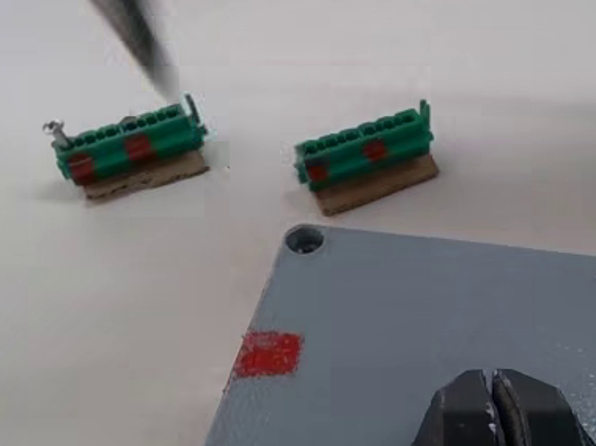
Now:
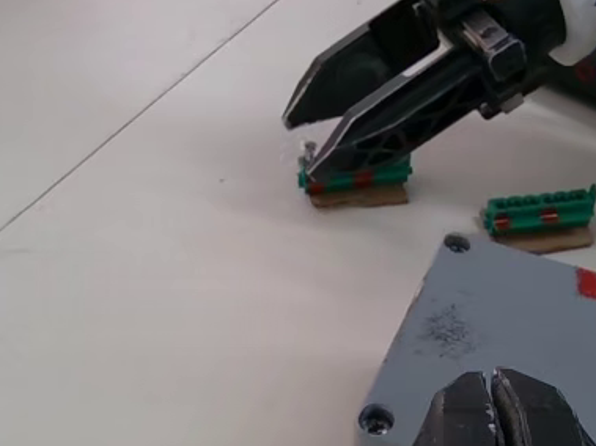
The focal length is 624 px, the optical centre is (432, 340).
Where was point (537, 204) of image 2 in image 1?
[356, 139]
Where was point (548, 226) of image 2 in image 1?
[376, 165]
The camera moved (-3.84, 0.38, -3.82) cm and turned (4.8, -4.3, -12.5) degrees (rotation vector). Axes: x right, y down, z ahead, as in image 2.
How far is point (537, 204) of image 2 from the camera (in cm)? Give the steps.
Match in image 1: (356, 139)
Lens distortion: small
Without the rotation = (356, 139) rotated by (-4.8, 4.3, 12.5) degrees = (442, 189)
Parallax in x = 442 - 537 = -95 px
Pixels from centre = 442 - 432 = 10 px
Depth = (focal length × move right - pixels from centre × move ahead) / parallax = (624 × (-3.84) - 10 × (-3.82)) / (-95) = (-2396.16 - (-38.2)) / (-95) = -2357.96 / (-95) = 24.8 cm
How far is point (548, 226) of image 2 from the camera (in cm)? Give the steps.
Match in image 1: (376, 165)
Lens distortion: small
Without the rotation = (376, 165) rotated by (-4.8, 4.3, 12.5) degrees = (456, 217)
Parallax in x = 456 - 548 = -92 px
Pixels from centre = 456 - 432 = 24 px
Depth = (focal length × move right - pixels from centre × move ahead) / parallax = (624 × (-3.84) - 24 × (-3.82)) / (-92) = (-2396.16 - (-91.68)) / (-92) = -2304.48 / (-92) = 25.0 cm
